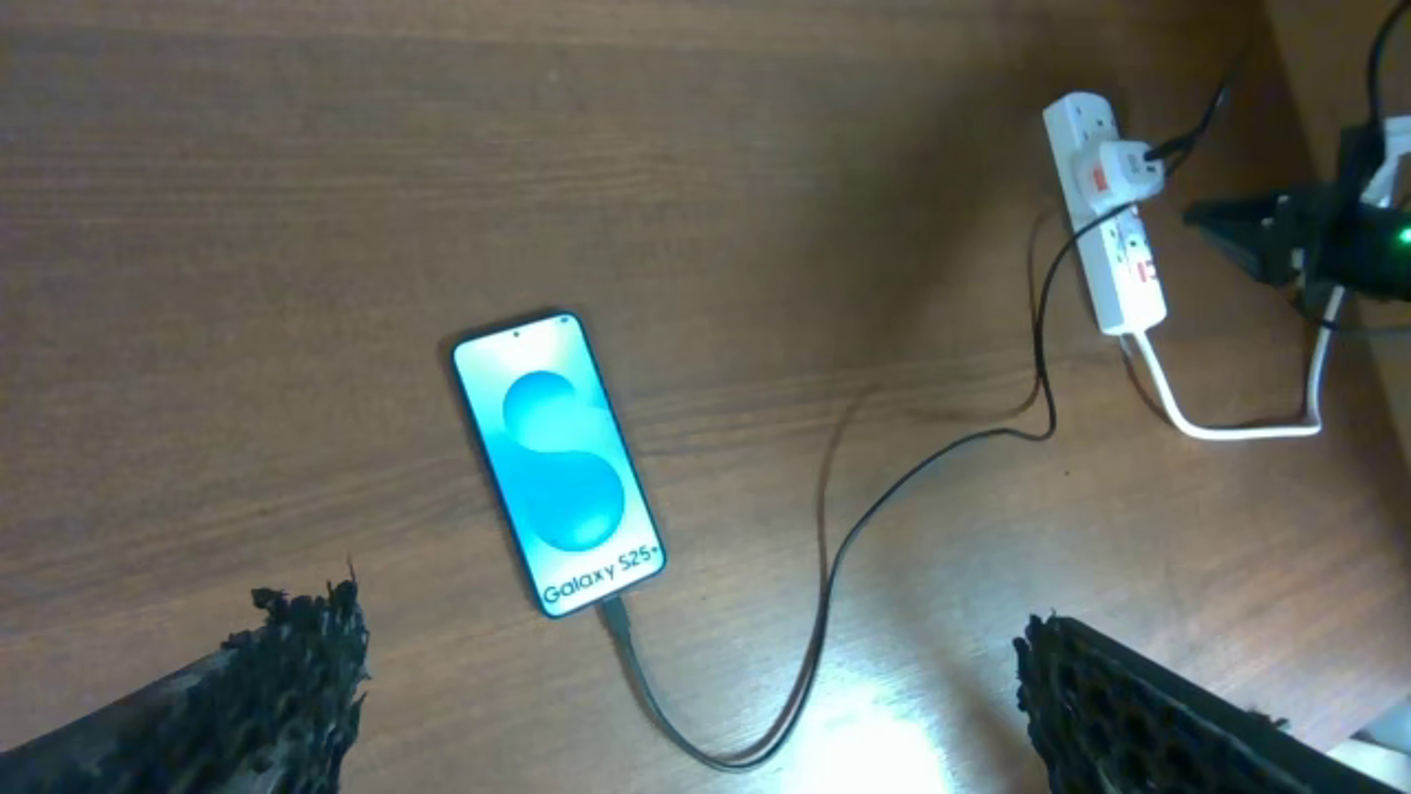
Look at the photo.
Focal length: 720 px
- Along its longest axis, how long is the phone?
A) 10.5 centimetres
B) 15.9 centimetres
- B)
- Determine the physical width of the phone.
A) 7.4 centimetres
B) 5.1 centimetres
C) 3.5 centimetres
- A)
